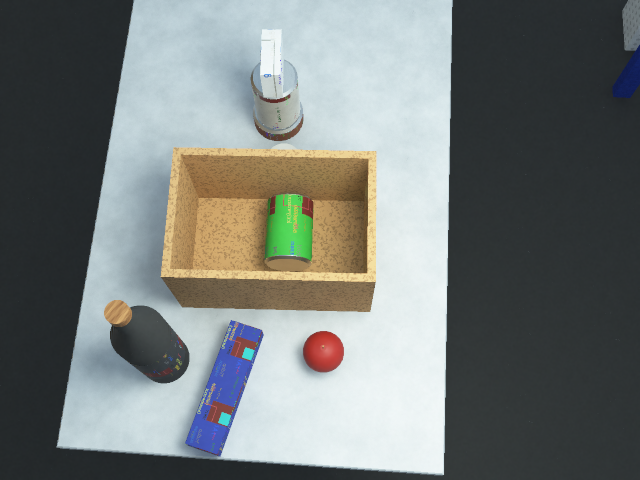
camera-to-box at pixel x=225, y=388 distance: 4 feet.
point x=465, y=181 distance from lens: 7 feet.
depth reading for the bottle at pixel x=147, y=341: 3 feet.
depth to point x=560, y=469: 6 feet.
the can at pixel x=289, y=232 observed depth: 4 feet.
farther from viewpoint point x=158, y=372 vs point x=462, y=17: Point x=462, y=17.
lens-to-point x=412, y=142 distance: 4 feet.
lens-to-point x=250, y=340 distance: 4 feet.
